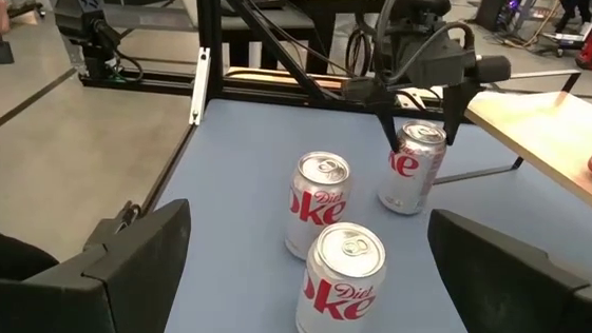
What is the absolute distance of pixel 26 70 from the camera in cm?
257.0

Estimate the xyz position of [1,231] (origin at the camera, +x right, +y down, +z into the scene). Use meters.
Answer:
(-1.217, 0.268, 1.354)

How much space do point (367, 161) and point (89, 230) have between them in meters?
1.310

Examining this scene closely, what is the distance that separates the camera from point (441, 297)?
1.281 ft

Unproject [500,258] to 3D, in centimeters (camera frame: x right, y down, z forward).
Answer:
(4.7, 2.1, 7.9)

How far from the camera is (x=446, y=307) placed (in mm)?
381

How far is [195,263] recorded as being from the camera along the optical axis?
0.391m

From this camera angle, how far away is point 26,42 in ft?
9.885

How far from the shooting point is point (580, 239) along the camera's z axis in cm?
48.8

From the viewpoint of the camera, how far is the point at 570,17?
4.182m

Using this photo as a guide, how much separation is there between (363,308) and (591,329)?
233 millimetres

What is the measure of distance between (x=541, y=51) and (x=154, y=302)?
198.31 inches

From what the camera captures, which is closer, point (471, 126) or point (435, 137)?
point (435, 137)

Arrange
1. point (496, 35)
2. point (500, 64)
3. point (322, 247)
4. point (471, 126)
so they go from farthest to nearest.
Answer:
point (496, 35), point (471, 126), point (500, 64), point (322, 247)

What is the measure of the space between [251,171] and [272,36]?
27.7 cm

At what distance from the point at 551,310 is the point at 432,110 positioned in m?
0.711

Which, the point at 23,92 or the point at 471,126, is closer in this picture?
the point at 471,126

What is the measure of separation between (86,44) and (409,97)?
2.225 feet

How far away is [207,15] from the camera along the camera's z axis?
2.053 feet

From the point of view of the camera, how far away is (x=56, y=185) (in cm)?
158.7

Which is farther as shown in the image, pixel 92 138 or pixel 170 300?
pixel 92 138

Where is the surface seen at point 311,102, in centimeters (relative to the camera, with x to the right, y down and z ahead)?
(3.3, -13.5, 72.4)

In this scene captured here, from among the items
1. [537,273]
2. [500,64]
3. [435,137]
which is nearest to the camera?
[537,273]
